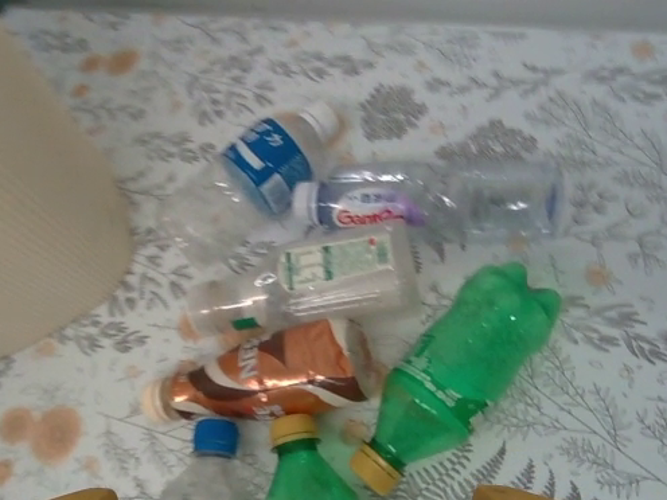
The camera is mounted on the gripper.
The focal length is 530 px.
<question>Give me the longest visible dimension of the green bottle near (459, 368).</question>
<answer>15.0 centimetres</answer>
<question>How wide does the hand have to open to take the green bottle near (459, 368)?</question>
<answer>5.2 centimetres</answer>
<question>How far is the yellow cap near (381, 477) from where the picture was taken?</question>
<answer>30.8 centimetres</answer>
